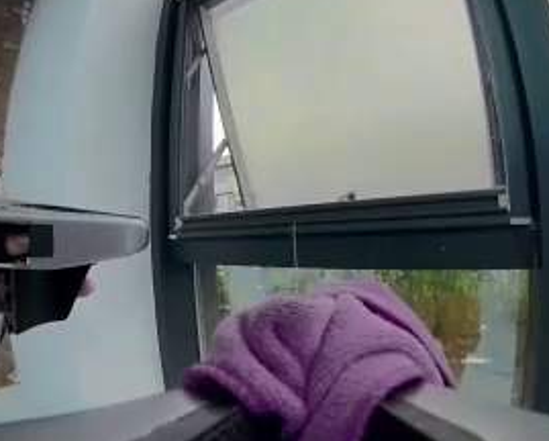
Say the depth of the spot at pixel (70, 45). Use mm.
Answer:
673 millimeters
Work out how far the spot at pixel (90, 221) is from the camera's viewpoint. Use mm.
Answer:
169 millimeters
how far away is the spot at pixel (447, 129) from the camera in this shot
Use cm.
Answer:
60.7 centimeters
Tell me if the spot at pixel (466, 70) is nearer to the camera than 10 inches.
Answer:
nope
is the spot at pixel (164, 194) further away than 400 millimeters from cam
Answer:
yep
